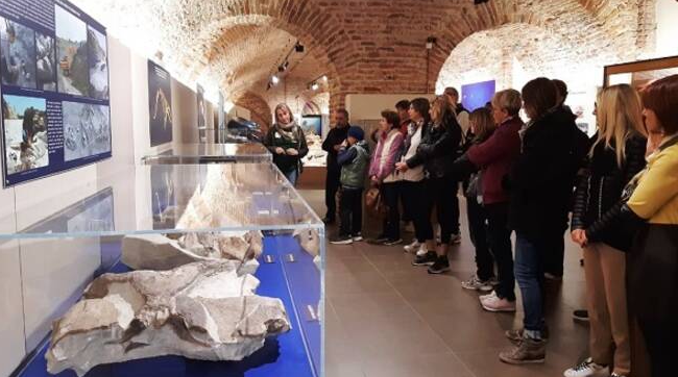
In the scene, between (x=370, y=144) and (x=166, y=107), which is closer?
(x=166, y=107)

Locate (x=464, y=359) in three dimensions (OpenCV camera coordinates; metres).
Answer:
(0.75, 1.02, 3.21)

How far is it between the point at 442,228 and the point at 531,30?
705cm

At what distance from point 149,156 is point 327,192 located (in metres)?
4.09

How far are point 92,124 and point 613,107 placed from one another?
2570 mm

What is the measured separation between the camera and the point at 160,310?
1607 mm

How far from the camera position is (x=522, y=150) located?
3172 mm

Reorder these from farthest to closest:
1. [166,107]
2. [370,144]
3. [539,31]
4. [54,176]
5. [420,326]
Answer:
[539,31] → [370,144] → [166,107] → [420,326] → [54,176]

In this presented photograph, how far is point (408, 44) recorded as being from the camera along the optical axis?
9448 millimetres

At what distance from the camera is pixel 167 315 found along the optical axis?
1600mm

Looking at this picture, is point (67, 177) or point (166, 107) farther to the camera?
point (166, 107)

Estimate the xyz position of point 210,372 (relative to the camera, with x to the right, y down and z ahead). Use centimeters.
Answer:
(-39, 55, 161)

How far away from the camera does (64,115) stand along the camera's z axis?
2131 mm

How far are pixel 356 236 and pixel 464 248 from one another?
135 cm

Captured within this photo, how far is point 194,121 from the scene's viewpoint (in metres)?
7.76

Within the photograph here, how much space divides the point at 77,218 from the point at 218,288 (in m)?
0.53

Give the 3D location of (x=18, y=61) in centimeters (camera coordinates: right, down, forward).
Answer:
(-101, -40, 169)

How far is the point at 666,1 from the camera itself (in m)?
7.29

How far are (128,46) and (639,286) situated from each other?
3236mm

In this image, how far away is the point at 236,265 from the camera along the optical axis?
193cm

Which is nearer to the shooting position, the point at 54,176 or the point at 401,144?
the point at 54,176

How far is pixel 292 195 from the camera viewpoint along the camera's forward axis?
1.88 metres

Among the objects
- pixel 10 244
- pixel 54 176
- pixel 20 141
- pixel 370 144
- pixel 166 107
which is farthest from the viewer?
pixel 370 144
